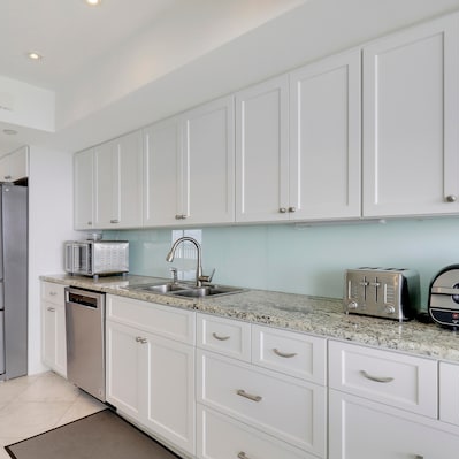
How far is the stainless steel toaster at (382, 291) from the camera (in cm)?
148.3
